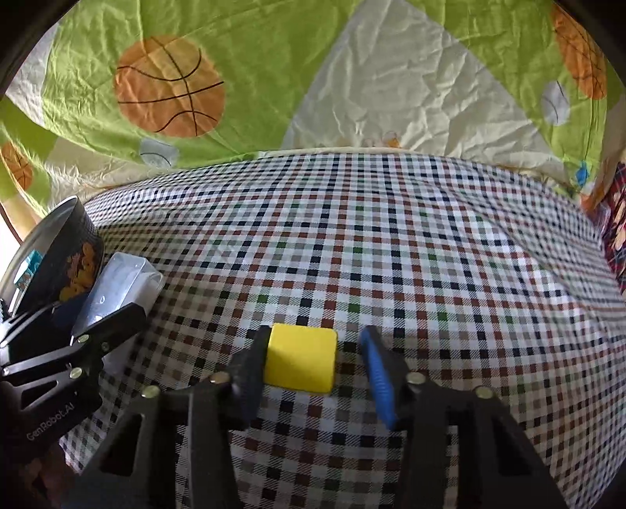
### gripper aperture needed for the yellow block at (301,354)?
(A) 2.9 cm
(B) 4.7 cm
A

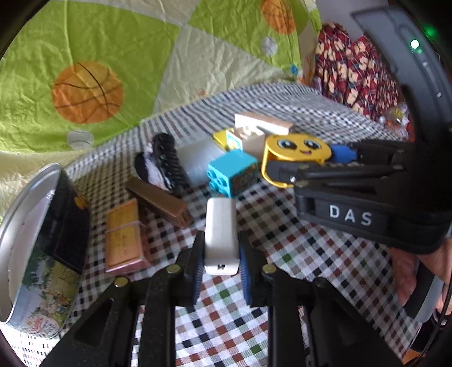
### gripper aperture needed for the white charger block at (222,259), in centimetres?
2.1 cm.

